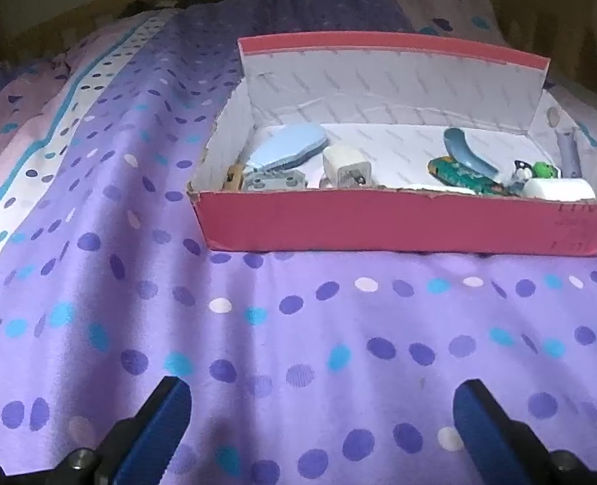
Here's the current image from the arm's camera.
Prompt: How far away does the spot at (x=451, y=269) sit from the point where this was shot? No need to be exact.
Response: approximately 21 centimetres

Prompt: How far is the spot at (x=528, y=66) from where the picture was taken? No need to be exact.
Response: approximately 26 centimetres

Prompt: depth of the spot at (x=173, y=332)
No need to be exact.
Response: approximately 17 centimetres

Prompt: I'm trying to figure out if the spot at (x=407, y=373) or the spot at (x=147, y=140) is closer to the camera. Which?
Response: the spot at (x=407, y=373)

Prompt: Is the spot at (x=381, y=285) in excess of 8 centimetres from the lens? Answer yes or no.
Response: yes

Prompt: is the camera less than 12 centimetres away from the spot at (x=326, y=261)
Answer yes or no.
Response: no

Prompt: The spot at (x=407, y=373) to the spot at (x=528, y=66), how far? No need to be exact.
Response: approximately 29 centimetres

